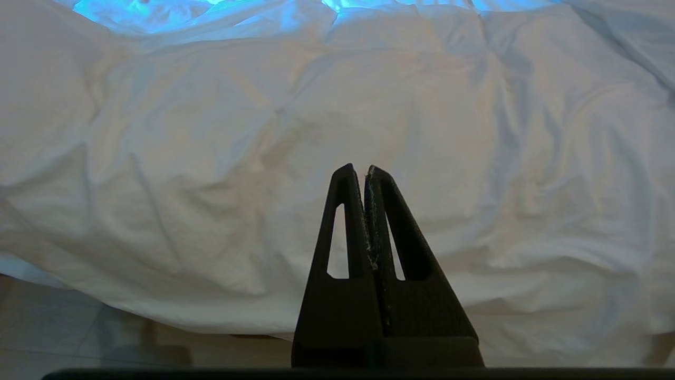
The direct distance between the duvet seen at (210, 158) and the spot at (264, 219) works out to 10 cm.
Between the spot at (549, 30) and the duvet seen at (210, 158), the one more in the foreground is the duvet seen at (210, 158).
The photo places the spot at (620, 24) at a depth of 57 cm.
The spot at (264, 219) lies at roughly 43 cm from the camera.
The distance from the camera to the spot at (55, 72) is 51 cm.
